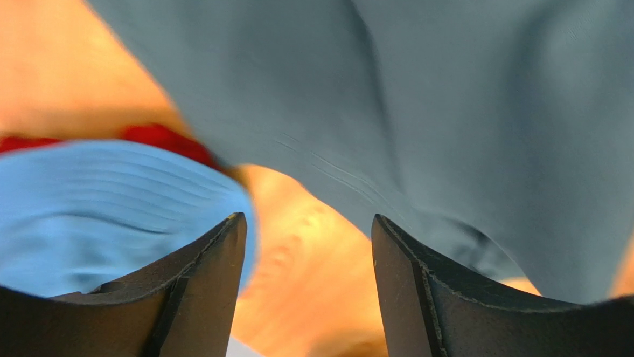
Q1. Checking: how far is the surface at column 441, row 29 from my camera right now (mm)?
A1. 174 mm

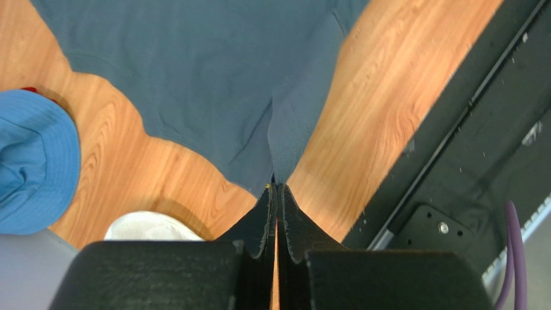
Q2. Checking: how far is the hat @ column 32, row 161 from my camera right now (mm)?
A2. 417 mm

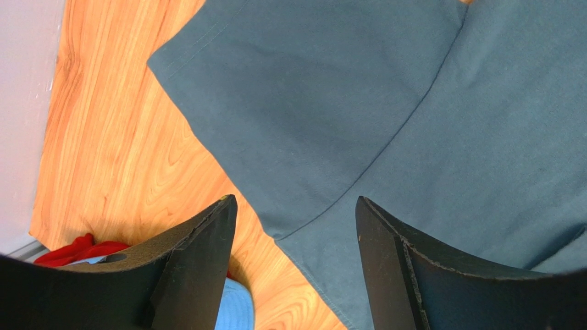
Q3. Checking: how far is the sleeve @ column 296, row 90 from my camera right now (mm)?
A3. 221 mm

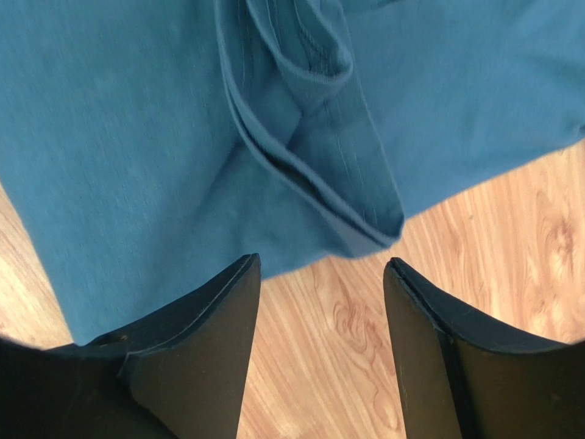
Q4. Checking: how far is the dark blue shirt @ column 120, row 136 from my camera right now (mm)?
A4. 179 mm

